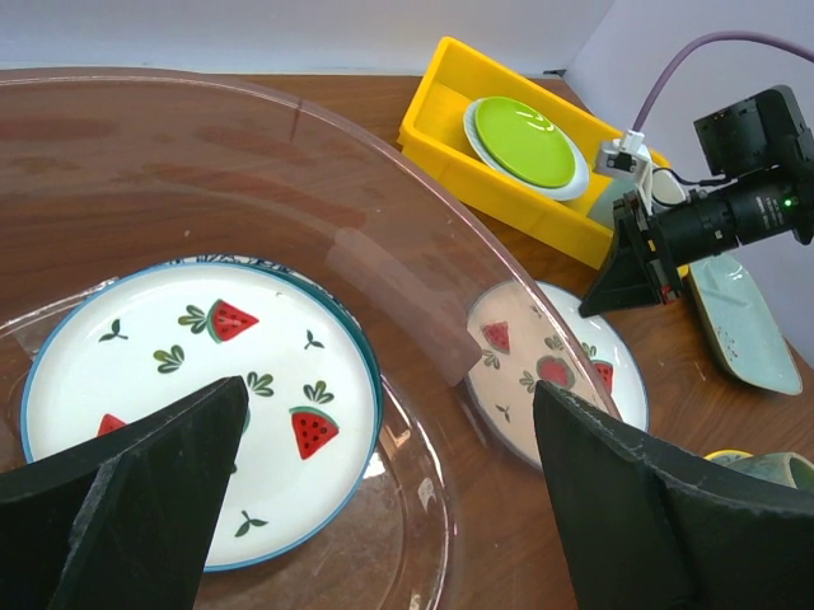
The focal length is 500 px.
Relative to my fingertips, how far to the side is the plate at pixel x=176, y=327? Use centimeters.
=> 15.3 cm to the left
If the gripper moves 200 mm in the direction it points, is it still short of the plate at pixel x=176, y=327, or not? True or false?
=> false
